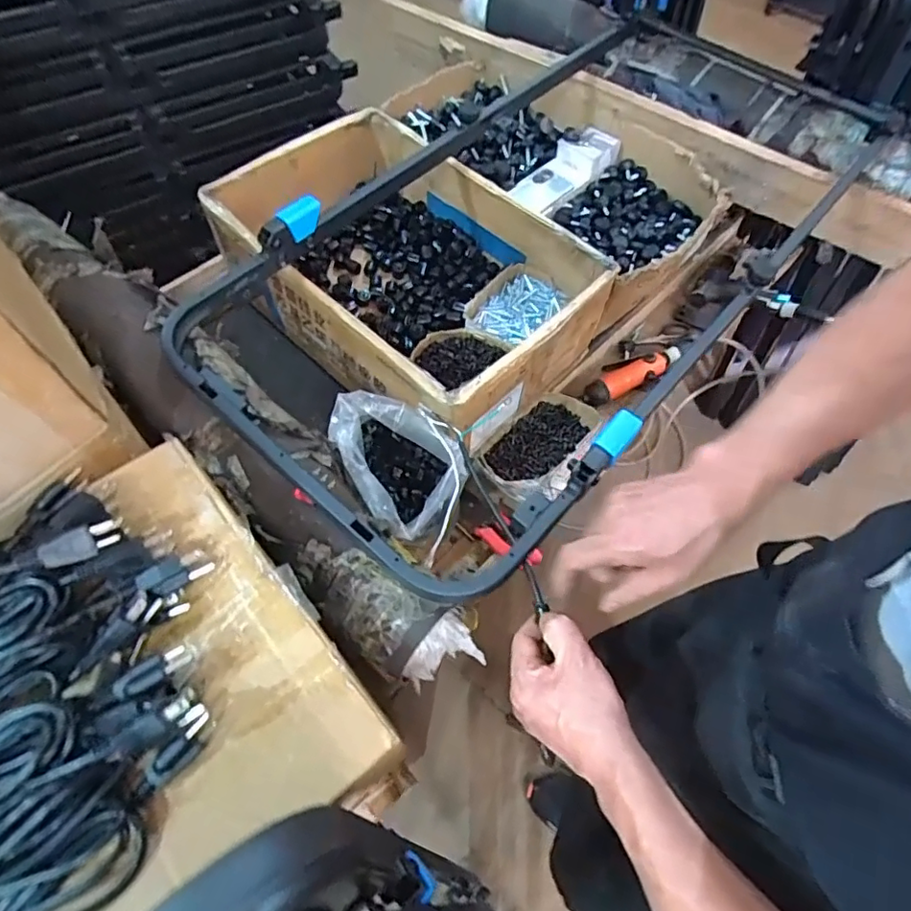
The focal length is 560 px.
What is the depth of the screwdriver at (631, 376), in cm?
92.5
